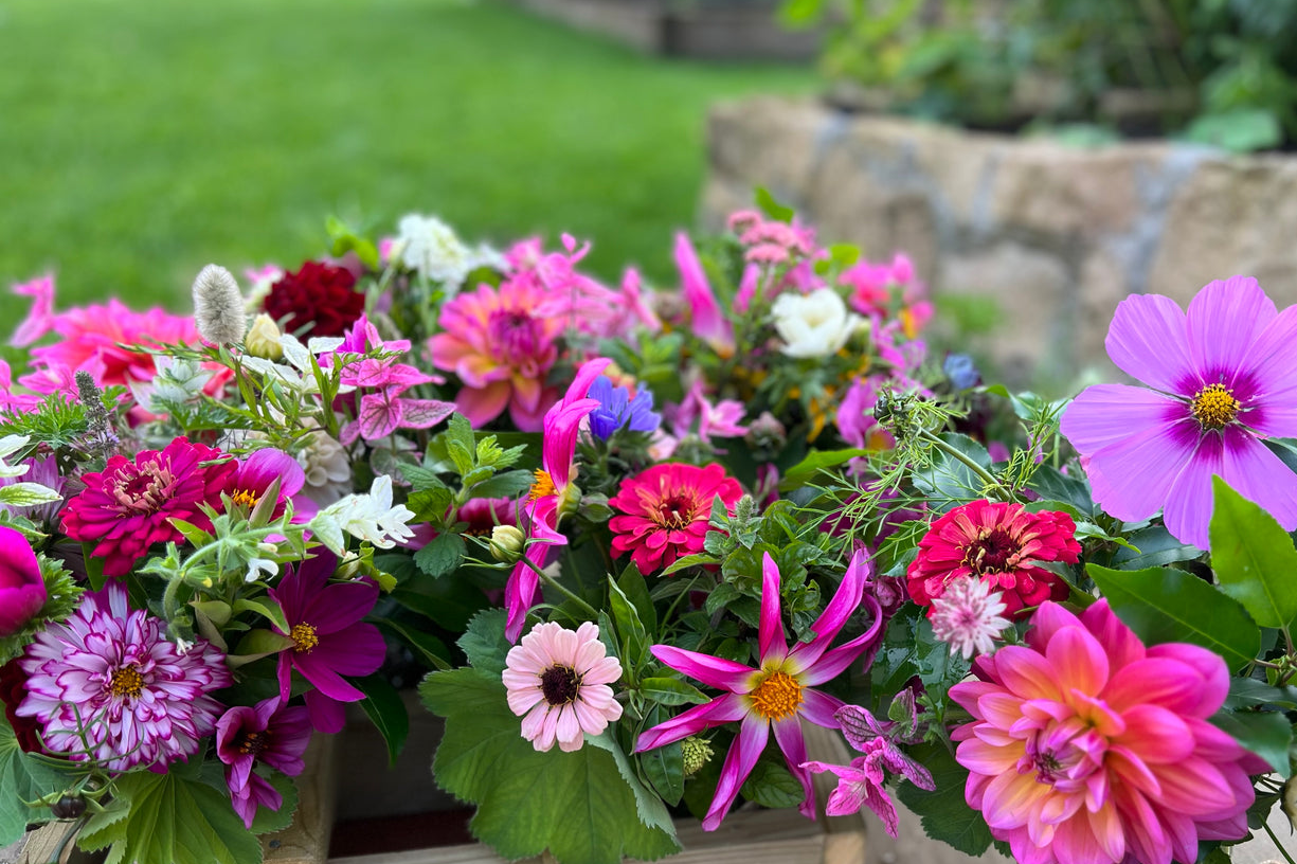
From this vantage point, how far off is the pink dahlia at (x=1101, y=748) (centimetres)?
Approx. 46.8 cm
